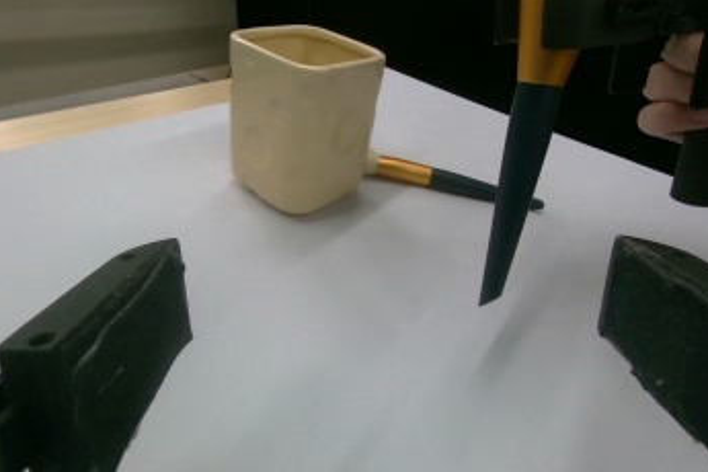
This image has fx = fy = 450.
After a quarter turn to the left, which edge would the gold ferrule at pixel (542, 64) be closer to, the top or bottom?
Top.
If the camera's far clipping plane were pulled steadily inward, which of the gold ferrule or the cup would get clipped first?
The cup.
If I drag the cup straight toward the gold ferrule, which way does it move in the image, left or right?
Right.
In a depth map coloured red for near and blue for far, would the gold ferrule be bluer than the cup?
No.
